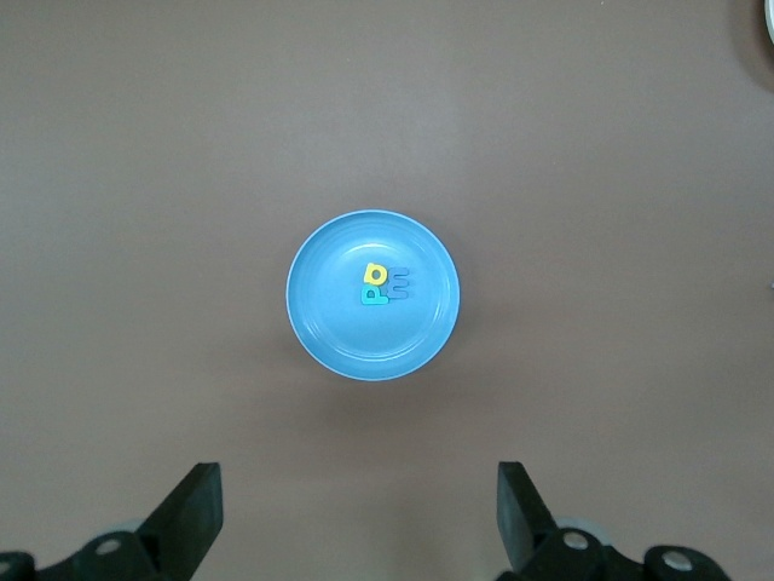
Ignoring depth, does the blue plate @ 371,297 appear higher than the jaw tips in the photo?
Yes.
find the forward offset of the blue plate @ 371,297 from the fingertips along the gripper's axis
Estimated 388 mm.
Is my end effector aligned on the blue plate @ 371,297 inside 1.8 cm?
no
